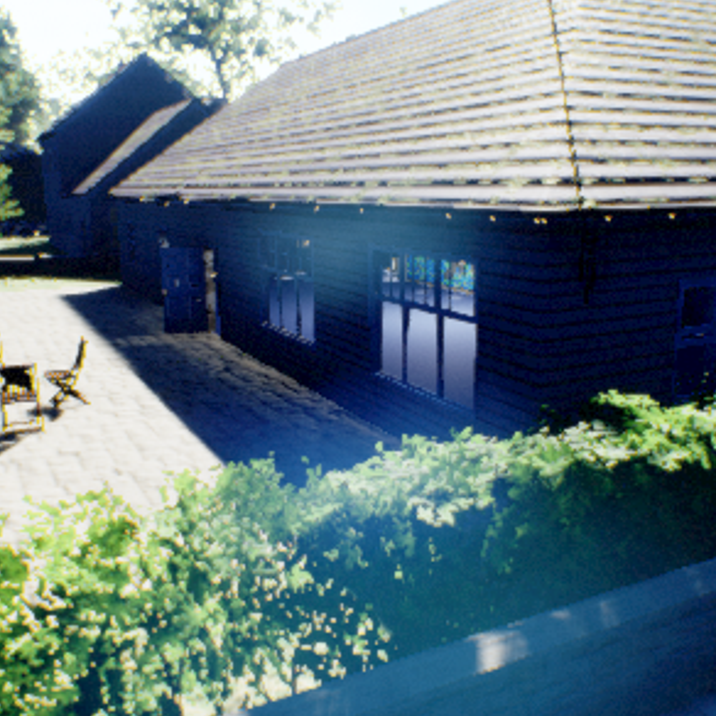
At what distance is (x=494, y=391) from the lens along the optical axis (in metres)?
9.48

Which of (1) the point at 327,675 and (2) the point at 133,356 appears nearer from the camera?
(1) the point at 327,675

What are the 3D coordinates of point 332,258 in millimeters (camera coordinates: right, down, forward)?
(-427, -1704, 13214)

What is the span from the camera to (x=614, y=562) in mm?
6054

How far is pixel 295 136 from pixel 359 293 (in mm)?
6664

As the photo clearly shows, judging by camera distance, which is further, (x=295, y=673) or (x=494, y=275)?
(x=494, y=275)

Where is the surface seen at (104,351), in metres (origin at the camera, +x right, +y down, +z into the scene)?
(-5.88, -0.18, 18.26)

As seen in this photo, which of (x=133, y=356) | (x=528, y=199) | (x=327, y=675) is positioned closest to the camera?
(x=327, y=675)

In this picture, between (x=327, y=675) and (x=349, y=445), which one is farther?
(x=349, y=445)

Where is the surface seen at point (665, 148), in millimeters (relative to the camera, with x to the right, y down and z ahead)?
(3835, -2629, 9675)

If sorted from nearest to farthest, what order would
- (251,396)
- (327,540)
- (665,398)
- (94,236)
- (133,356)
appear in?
(327,540) < (665,398) < (251,396) < (133,356) < (94,236)

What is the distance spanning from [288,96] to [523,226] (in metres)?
15.6

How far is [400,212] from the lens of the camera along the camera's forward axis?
10.7 metres

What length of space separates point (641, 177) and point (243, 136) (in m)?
14.7

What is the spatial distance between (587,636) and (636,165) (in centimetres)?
593

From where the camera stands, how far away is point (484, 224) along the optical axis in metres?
8.56

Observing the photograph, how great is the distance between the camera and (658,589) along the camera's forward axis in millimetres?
5722

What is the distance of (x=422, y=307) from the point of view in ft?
35.2

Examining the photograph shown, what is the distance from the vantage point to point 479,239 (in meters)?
9.40

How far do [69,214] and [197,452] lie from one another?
36.3m

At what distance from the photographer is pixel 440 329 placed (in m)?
10.5

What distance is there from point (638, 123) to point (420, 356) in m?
8.28

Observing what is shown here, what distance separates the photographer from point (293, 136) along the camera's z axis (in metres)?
17.8
